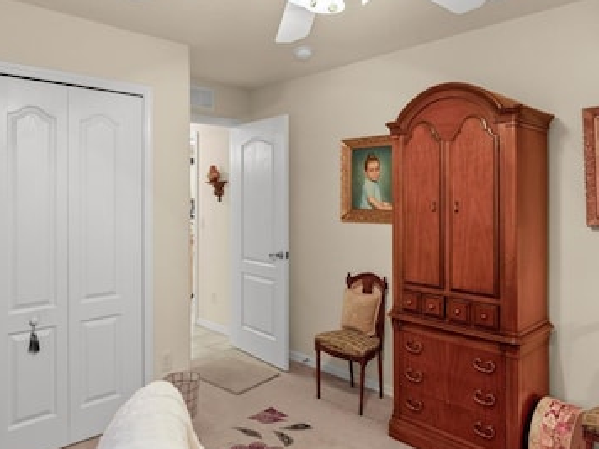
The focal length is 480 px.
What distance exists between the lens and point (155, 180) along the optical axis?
3260 millimetres

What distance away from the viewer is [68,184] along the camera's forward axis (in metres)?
2.86

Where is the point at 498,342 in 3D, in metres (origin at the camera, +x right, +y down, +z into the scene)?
(1.04, 0.61, 2.66)

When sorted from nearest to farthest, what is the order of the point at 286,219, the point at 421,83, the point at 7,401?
the point at 7,401 → the point at 421,83 → the point at 286,219

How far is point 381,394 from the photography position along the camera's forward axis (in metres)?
3.80

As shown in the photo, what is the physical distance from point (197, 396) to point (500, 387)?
6.70 feet

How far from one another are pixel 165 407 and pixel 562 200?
2.59 m

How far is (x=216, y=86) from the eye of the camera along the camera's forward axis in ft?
14.9

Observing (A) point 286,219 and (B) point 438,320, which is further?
(A) point 286,219

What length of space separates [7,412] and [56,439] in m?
0.35

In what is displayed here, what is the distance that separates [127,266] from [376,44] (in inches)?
91.8

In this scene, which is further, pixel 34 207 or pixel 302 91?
pixel 302 91

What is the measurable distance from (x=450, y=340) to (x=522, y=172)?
1025mm

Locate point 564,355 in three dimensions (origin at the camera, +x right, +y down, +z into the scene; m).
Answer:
(1.51, 0.74, 2.92)

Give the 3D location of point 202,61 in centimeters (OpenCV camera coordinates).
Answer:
(-79, -133, 376)

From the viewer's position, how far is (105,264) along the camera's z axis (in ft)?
10.0

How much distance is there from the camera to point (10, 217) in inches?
104

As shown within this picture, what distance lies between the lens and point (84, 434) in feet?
10.0

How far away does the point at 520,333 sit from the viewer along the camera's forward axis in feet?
8.66

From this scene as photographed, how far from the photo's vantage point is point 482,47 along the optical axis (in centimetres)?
313

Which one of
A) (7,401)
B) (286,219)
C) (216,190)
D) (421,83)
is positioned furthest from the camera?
(216,190)

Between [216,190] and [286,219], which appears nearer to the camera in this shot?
[286,219]

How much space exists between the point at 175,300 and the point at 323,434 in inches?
51.7
